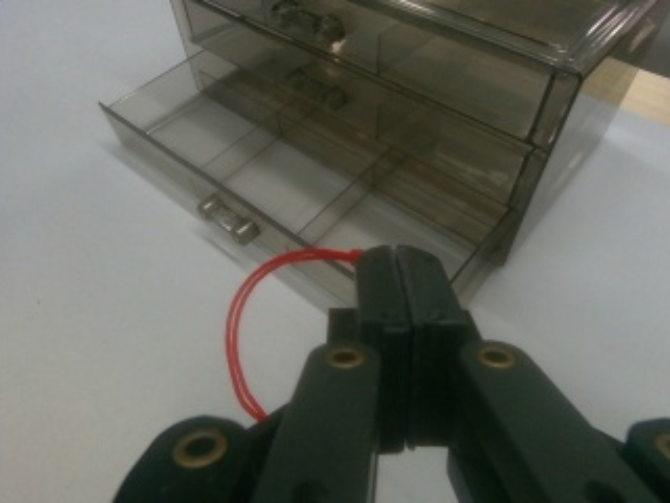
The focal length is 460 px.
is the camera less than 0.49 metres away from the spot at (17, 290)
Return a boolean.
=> true
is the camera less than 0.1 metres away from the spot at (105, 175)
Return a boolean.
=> false
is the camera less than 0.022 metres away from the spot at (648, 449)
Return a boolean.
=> false
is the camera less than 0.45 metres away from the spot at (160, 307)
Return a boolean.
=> true
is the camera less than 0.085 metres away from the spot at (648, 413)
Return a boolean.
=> false
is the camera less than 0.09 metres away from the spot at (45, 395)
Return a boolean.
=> false
